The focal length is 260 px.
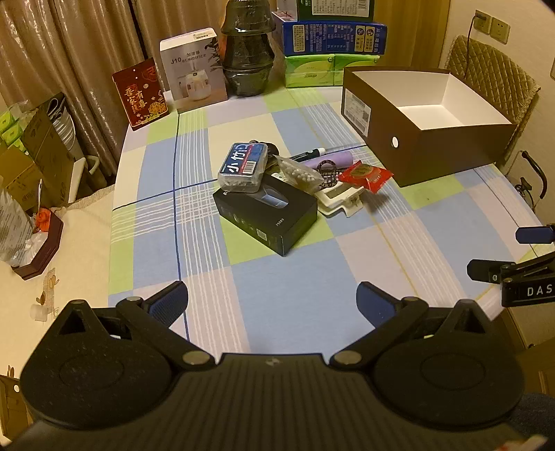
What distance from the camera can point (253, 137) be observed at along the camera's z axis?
502 millimetres

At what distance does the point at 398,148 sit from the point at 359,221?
142 millimetres

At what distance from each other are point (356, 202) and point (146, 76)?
522 mm

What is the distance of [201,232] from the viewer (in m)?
0.375

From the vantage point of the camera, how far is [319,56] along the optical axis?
55.1cm

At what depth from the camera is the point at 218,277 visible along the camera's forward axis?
1.079 ft

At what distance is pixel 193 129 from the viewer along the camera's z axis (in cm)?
53.9

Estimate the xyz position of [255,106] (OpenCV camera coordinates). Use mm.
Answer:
(-41, -274, 576)

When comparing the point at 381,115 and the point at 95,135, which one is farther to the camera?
the point at 95,135

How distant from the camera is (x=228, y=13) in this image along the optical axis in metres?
0.433

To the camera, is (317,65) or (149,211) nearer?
(149,211)

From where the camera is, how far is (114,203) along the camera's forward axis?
423 mm

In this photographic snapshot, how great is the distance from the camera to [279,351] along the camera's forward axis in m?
0.267

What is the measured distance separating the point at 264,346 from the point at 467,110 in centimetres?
69.9

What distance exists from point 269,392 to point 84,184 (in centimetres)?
146.6

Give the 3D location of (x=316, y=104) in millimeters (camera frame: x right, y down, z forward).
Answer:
(105, -280, 570)

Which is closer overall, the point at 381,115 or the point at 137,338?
the point at 137,338

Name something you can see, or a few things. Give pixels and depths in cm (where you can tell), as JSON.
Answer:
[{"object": "clear floss-pick case", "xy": [244, 167]}, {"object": "open brown box", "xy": [426, 156], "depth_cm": 35.3}, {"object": "purple tube", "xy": [333, 161], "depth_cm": 37.5}, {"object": "humidifier box", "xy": [194, 69], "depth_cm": 50.8}, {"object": "white clip", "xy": [341, 201], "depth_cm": 36.3}, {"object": "red card", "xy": [140, 93], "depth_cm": 49.6}]
